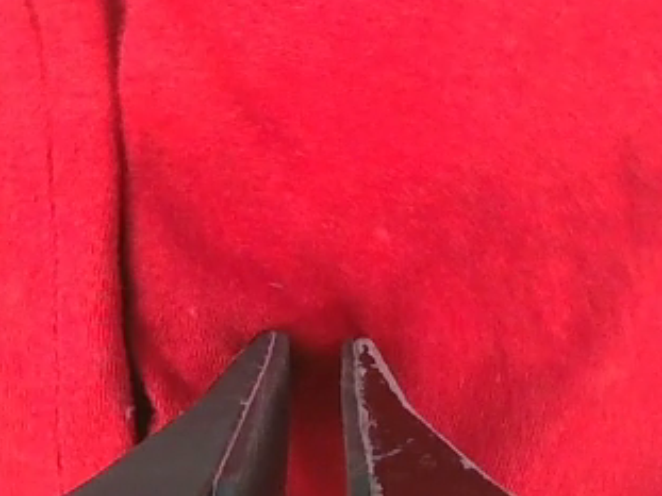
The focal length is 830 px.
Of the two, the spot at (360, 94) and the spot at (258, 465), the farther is the spot at (360, 94).
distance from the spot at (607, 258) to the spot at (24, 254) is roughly 0.103 m
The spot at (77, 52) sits 0.147 m from the camera.
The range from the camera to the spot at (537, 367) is 0.149 m.
